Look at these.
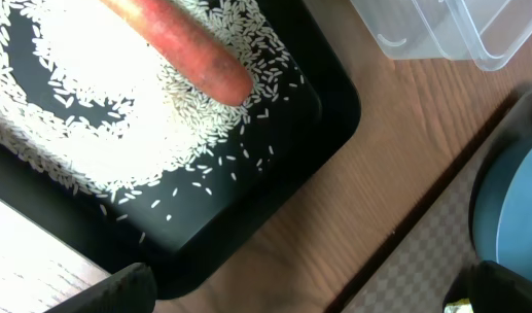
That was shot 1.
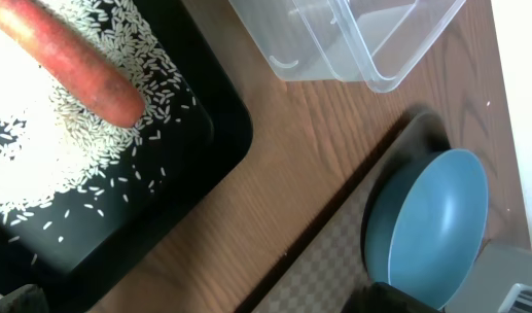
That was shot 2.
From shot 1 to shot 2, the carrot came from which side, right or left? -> Right
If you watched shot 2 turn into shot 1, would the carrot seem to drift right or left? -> Right
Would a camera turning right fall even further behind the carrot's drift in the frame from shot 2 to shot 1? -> No
